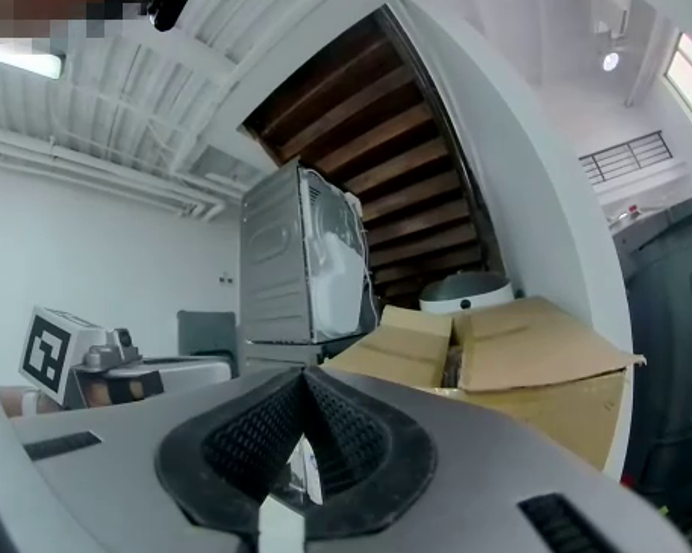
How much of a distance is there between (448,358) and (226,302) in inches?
94.82

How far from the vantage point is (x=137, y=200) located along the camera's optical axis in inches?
66.48

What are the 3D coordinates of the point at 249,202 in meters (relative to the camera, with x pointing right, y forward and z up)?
(-0.531, 1.145, 0.408)

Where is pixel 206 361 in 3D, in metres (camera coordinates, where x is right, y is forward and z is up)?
(-0.124, 0.181, -0.081)

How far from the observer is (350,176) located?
1817 mm

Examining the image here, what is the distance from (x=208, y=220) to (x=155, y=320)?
51.11 inches

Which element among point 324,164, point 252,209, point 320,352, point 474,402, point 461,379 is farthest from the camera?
point 324,164

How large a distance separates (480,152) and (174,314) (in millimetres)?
2846

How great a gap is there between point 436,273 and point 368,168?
1224 millimetres

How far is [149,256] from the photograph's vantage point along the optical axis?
1754mm

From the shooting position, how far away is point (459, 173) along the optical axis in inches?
59.85

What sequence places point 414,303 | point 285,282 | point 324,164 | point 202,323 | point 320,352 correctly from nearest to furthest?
point 320,352
point 285,282
point 324,164
point 202,323
point 414,303

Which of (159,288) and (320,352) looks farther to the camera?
(159,288)

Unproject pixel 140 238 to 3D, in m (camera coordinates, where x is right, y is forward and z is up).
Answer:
(-2.011, 1.695, 0.332)

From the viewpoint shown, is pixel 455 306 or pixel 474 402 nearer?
pixel 474 402

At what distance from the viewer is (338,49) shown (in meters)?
1.092

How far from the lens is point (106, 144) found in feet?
3.956

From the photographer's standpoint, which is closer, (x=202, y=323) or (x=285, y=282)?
(x=285, y=282)

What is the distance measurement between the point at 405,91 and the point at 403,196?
2.670 feet

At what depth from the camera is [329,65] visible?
1141 millimetres

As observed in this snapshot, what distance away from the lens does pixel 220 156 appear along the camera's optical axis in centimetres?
181.5

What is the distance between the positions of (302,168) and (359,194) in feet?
3.085

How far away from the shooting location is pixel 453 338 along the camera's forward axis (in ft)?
2.640
